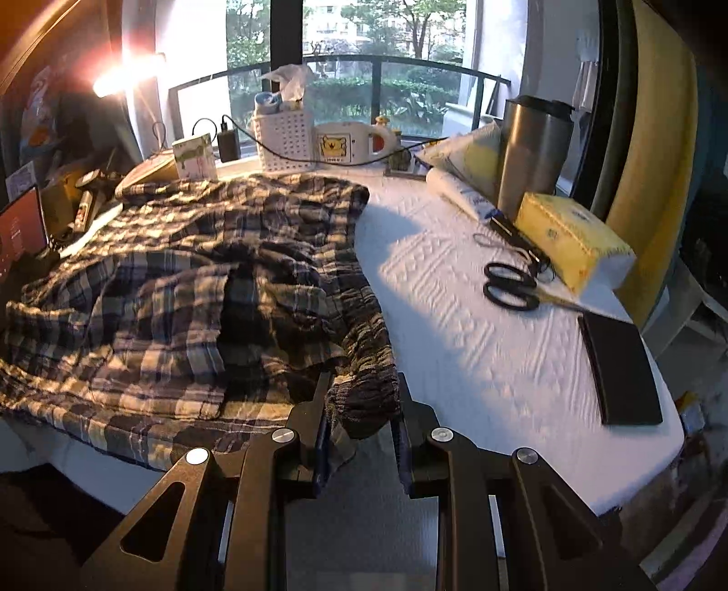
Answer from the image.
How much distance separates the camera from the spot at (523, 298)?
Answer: approximately 204 millimetres
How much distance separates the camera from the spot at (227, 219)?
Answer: approximately 252 millimetres
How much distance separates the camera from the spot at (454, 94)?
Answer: approximately 1635 millimetres
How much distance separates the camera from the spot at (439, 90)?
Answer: approximately 1633 millimetres
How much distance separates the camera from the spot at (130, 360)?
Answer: approximately 136 millimetres
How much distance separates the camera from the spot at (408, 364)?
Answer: approximately 166 millimetres
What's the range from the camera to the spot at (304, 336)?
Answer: approximately 144 millimetres
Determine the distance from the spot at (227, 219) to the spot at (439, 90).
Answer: approximately 2280 millimetres
